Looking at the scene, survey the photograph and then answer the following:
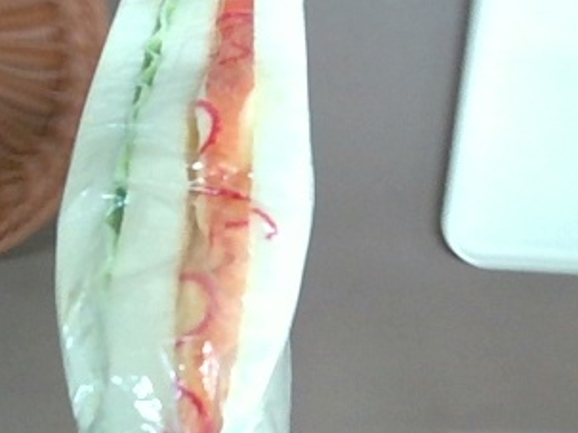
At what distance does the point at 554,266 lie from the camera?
0.56m

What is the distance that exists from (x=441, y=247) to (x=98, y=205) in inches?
17.11

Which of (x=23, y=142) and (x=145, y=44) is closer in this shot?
(x=145, y=44)

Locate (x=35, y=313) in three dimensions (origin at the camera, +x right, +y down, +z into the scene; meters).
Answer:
(-0.194, 0.074, 0.555)

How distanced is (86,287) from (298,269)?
0.04 meters

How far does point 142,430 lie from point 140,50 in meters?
0.10

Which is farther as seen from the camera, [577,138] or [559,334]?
[559,334]

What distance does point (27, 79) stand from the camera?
1.592ft

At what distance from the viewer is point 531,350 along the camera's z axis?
0.59 meters

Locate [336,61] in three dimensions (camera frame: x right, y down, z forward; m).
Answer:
(0.032, -0.107, 0.512)

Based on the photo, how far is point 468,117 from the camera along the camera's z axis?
526 mm

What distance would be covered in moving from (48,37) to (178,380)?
403 mm

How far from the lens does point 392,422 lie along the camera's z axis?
1.974 feet

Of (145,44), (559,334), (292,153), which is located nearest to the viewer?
(292,153)

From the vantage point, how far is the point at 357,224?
21.62 inches

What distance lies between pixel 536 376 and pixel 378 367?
124 millimetres

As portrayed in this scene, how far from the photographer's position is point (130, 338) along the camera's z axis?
13.4cm

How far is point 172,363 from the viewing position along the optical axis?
13.2 cm

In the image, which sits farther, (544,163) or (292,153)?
(544,163)

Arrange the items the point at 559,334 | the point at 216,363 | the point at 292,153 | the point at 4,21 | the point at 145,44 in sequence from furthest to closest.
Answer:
the point at 559,334, the point at 4,21, the point at 145,44, the point at 292,153, the point at 216,363

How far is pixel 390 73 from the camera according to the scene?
20.34 inches

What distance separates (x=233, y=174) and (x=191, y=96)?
2.7 cm

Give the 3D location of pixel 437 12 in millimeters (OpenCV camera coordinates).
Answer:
(100, -139, 506)
